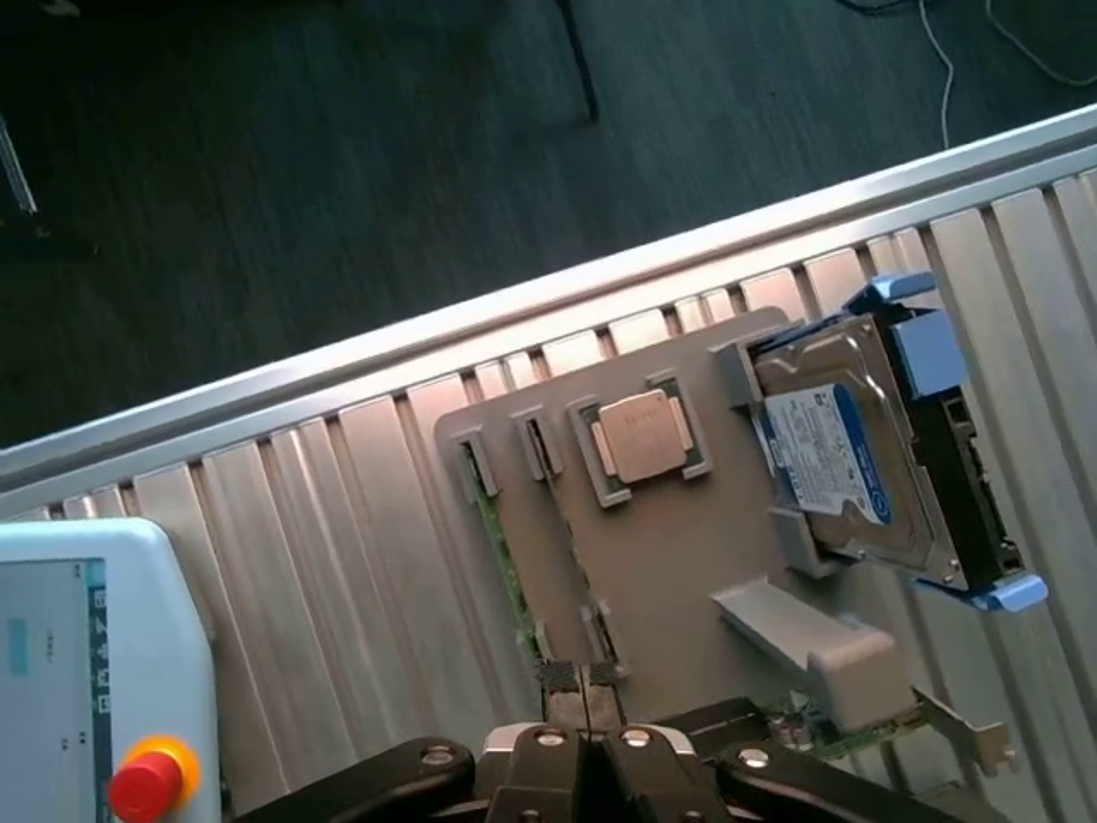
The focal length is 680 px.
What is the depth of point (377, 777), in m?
0.092
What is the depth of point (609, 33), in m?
1.253
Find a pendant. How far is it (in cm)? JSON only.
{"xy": [86, 671], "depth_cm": 33.0}
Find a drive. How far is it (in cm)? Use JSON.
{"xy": [840, 453], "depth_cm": 28.1}
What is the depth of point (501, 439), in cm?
37.1
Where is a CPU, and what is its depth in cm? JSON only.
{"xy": [643, 438], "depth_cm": 35.9}
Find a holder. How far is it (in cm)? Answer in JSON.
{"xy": [652, 568], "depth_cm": 37.0}
